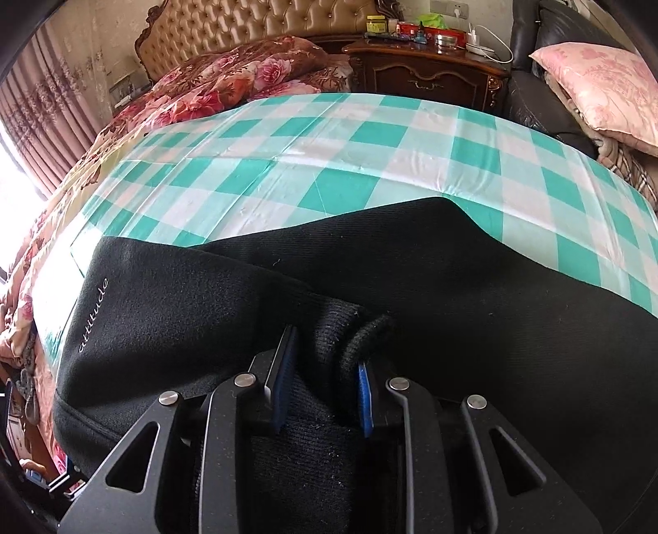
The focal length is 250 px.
Where in the image can you see a green-checked sheet?
=> x=329, y=143
Give the pixel coordinates of the floral quilt.
=> x=230, y=82
Point to the dark wooden nightstand, then give the depth in cm.
=> x=427, y=78, 63.7 cm
